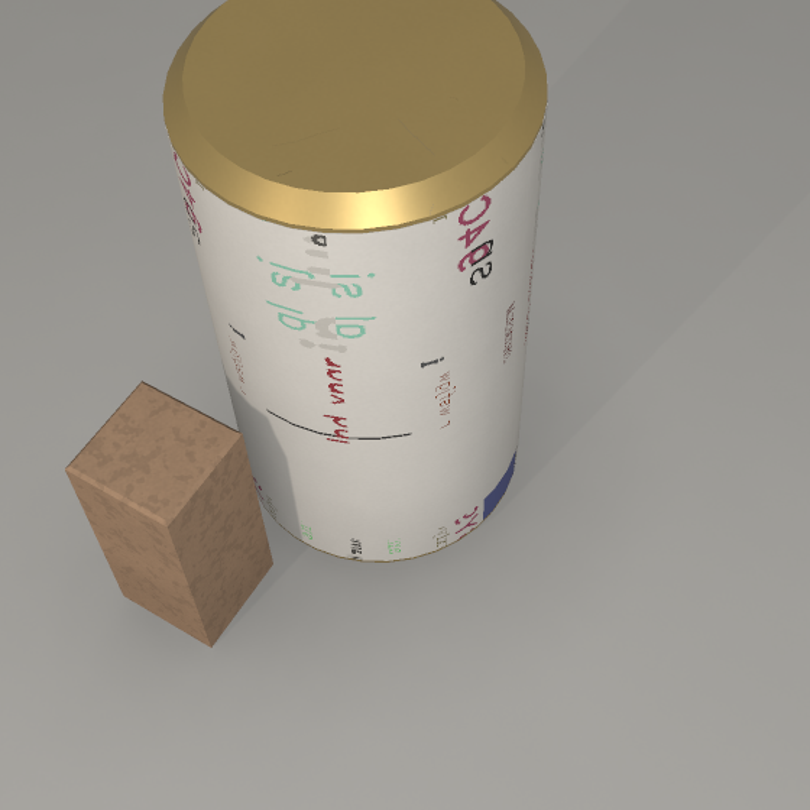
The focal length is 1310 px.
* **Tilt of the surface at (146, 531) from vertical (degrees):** 0
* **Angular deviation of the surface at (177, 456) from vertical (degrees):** 90
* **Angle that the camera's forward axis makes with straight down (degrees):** 34
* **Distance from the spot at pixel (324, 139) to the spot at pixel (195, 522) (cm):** 8.5
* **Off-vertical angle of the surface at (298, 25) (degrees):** 90
